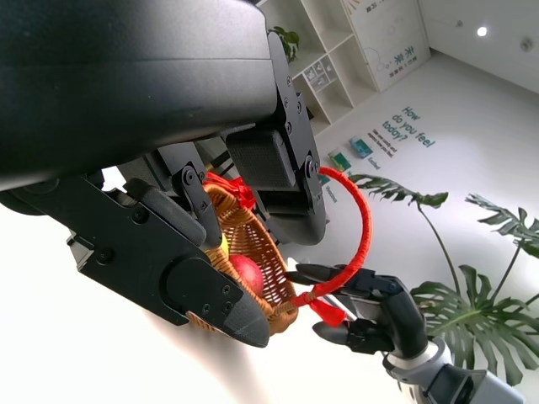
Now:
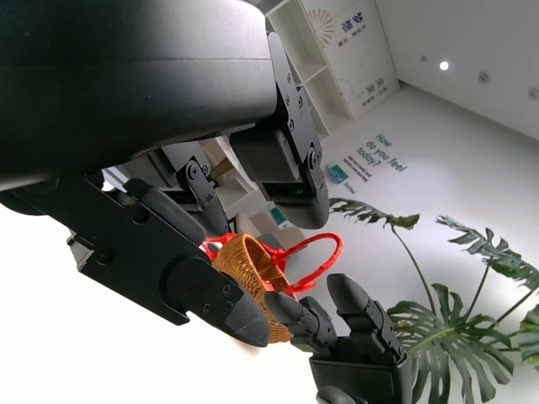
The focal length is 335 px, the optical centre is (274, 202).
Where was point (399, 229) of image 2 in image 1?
[426, 207]
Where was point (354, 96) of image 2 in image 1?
[381, 66]
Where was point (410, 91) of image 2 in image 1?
[442, 60]
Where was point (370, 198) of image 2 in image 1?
[395, 174]
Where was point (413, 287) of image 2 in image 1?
[439, 268]
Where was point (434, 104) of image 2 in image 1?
[467, 75]
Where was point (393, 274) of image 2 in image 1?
[417, 253]
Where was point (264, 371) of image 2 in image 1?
[292, 359]
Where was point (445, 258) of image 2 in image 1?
[472, 238]
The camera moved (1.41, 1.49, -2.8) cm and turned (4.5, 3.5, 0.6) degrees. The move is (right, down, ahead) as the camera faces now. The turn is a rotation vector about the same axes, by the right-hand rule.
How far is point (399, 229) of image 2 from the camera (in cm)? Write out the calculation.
In image 1: (426, 207)
Lens distortion: small
With the camera's turn undone = (426, 207) rotated by (-4.5, -3.5, -0.6) degrees = (403, 231)
Disparity in x = 403 - 399 = 4 px, too small to triangulate
Depth ~ 306.2 cm
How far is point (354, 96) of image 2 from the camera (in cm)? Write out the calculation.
In image 1: (381, 66)
Lens distortion: small
With the camera's turn undone = (381, 66) rotated by (-4.5, -3.5, -0.6) degrees = (355, 97)
Disparity in x = 355 - 354 = 1 px, too small to triangulate
Depth ~ 407.1 cm
